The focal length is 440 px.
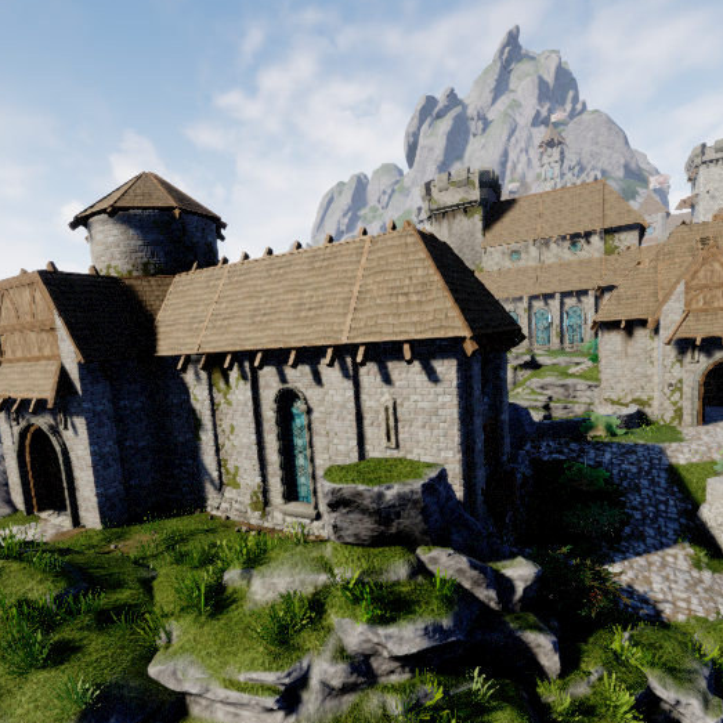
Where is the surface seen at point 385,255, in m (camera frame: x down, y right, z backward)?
(-3.10, 0.67, -13.33)

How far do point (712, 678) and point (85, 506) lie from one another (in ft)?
60.6

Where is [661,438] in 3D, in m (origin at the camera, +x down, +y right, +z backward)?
(3.87, 14.73, -22.04)

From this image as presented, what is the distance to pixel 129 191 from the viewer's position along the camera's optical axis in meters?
18.8

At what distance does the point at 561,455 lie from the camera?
2075cm

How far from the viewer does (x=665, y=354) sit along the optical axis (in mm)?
24407

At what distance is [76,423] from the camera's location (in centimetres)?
1476

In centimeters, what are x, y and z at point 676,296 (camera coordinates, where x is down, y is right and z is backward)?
(-333, 1650, -2402)

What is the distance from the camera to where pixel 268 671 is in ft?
23.8

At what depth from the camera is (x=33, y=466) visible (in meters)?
17.0

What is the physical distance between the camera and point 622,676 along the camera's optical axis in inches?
357

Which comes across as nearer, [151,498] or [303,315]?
[303,315]

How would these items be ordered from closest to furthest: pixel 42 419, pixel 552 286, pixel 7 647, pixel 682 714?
pixel 7 647 → pixel 682 714 → pixel 42 419 → pixel 552 286

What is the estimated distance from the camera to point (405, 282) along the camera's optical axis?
40.8ft

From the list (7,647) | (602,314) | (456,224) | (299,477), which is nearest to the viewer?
(7,647)

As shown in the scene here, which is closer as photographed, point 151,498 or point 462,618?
point 462,618

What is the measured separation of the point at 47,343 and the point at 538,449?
21.0m

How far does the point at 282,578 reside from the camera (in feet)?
29.2

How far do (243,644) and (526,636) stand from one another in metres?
5.72

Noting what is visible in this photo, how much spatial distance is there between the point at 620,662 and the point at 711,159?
97304mm

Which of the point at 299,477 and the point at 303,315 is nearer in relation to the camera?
the point at 303,315

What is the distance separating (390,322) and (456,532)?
555 cm

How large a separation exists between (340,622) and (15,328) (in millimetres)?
16034
